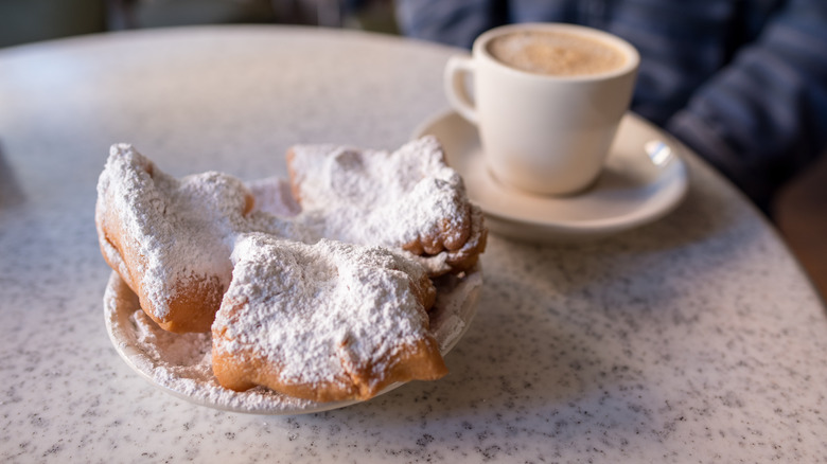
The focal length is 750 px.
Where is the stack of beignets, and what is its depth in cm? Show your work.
Pixel: (296, 265)
Endpoints: (102, 246), (468, 268)
Apparent span = √((468 − 102)² + (268 − 246)²) = 367 px
Real span ≈ 14.5 cm
Depth = focal length × real span ÷ apparent span = 750 × 14.5 ÷ 367 = 29.6 cm
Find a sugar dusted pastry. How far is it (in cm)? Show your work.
Pixel: (322, 321)
Endpoints: (218, 315), (426, 325)
Apparent span = √((426 − 218)² + (325 − 315)²) = 208 px
Real span ≈ 7.5 cm
Depth = focal length × real span ÷ apparent span = 750 × 7.5 ÷ 208 = 27.0 cm
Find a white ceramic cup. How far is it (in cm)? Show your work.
Pixel: (542, 112)
Endpoints: (446, 93), (616, 127)
Apparent span = √((616 − 446)² + (127 − 93)²) = 173 px
Real span ≈ 10.1 cm
Depth = focal length × real span ÷ apparent span = 750 × 10.1 ÷ 173 = 43.8 cm
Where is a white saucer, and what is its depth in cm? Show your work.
Pixel: (587, 211)
Endpoints: (414, 135), (685, 190)
Apparent span = √((685 − 414)² + (190 − 135)²) = 277 px
Real span ≈ 17.0 cm
Depth = focal length × real span ÷ apparent span = 750 × 17.0 ÷ 277 = 46.0 cm
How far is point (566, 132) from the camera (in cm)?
42.8
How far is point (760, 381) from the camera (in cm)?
33.8
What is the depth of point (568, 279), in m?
0.404
